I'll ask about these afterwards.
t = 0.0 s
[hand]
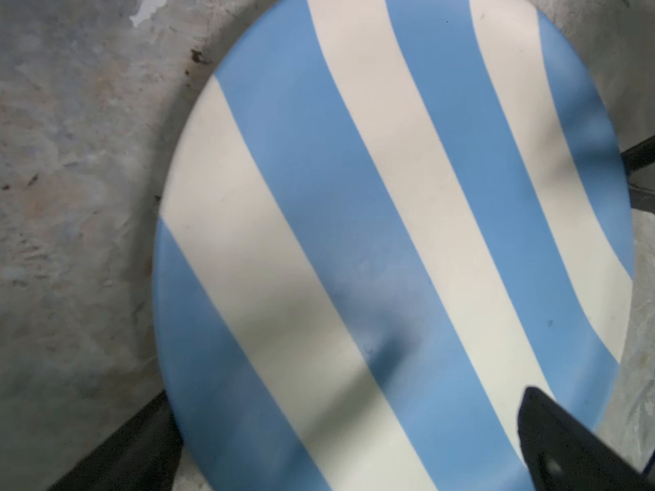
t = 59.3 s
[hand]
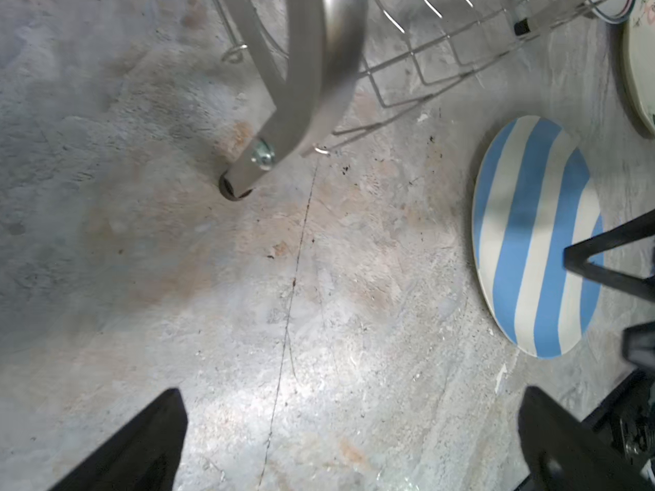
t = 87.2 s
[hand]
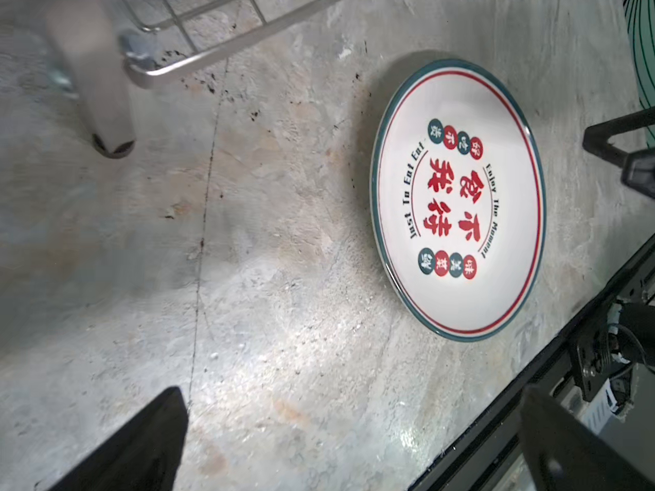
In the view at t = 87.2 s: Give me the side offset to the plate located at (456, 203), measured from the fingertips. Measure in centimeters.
It comes to 8.9 cm to the right.
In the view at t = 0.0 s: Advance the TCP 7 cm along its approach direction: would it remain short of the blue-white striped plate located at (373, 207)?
No.
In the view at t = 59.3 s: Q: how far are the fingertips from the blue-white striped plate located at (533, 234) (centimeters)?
Approximately 28.2 cm.
